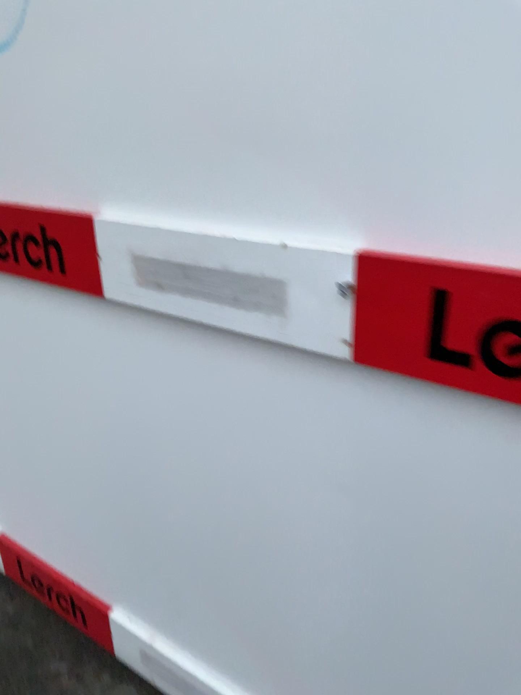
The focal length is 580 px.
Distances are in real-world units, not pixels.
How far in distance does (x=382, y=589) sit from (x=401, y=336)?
42 centimetres

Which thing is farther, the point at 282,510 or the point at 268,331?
the point at 282,510

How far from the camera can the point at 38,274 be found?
1152 mm

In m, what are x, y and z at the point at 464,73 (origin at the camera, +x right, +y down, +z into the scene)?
(0.21, -0.27, 0.58)

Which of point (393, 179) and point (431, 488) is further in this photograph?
point (431, 488)

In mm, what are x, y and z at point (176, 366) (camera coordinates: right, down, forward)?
(-144, 46, 1005)

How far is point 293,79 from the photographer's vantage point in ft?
2.28

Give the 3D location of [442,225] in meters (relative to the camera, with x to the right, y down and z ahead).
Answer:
(0.20, -0.13, 0.65)

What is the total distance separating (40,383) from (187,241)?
25.2 inches

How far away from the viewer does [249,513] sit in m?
1.02

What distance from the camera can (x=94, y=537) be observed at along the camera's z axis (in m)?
1.39

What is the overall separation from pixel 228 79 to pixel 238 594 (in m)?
0.90

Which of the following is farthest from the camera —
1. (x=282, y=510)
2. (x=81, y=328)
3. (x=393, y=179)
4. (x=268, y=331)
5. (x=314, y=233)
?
(x=81, y=328)

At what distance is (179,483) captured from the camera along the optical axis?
1.12m

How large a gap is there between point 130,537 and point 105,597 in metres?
0.28

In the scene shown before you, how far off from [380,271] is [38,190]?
704mm

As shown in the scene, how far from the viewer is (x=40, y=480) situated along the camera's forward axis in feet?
4.85

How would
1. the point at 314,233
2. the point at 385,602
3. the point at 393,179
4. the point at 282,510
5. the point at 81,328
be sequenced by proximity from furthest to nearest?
the point at 81,328, the point at 282,510, the point at 385,602, the point at 314,233, the point at 393,179

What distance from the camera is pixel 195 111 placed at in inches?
31.5

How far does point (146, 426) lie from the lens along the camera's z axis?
112cm

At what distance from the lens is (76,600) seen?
153 centimetres

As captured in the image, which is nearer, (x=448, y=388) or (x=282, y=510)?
(x=448, y=388)

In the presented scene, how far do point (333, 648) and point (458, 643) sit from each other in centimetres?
25
